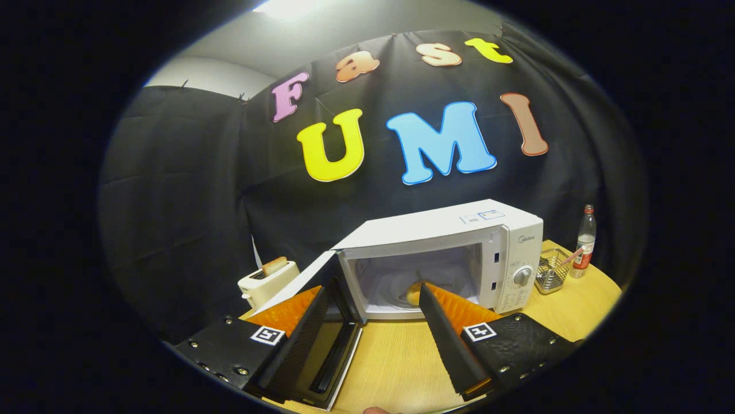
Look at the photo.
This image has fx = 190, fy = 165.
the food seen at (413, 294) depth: 15.6 inches
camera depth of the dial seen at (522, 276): 9.0 inches
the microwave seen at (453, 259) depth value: 20.6 inches
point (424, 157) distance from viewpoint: 23.8 inches
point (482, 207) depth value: 15.8 inches
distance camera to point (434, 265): 20.4 inches
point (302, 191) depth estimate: 29.7 inches
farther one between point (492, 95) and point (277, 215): point (277, 215)
